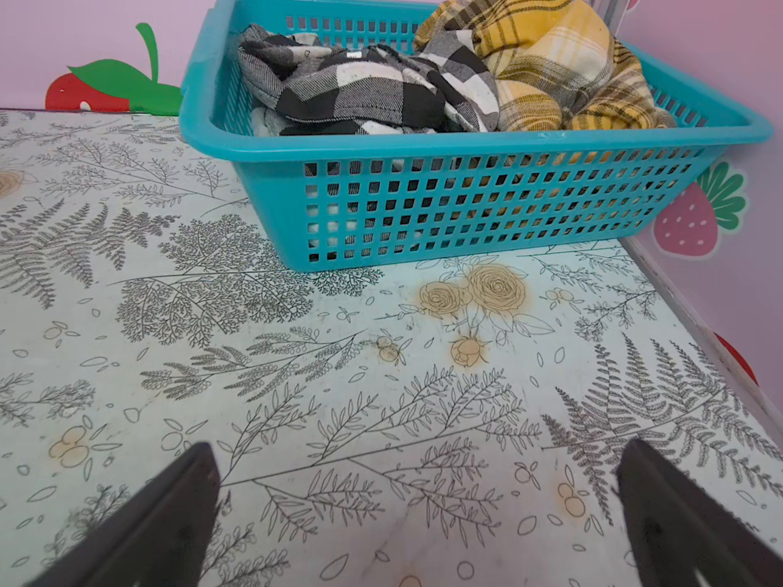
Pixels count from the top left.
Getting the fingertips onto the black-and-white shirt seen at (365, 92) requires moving 1.1 inches left, 1.9 inches up and 7.2 inches forward.
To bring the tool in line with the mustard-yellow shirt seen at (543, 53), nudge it right.
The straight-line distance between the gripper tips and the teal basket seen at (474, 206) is 6.9 inches.
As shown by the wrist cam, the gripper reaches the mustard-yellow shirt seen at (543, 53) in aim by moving up.
